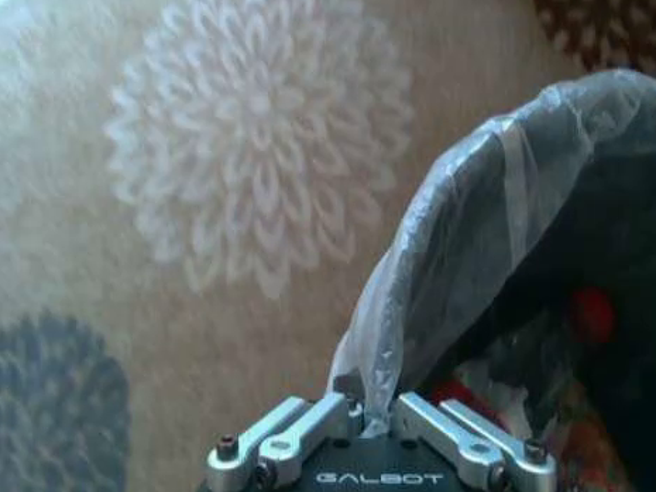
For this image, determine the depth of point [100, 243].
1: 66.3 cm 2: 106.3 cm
1
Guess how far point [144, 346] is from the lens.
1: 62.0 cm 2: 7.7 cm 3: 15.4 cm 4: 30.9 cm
1
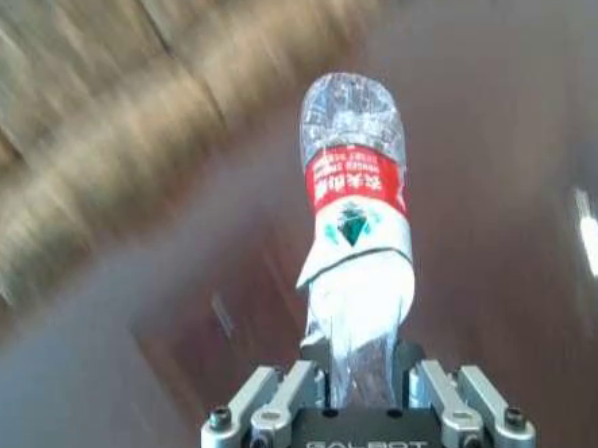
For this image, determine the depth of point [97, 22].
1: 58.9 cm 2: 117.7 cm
2
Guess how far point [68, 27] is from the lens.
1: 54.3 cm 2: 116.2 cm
2
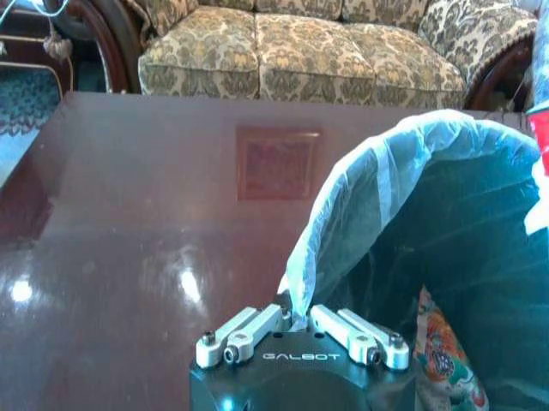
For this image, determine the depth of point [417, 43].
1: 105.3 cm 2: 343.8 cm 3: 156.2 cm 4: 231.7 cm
3
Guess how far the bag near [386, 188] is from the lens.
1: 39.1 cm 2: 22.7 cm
2
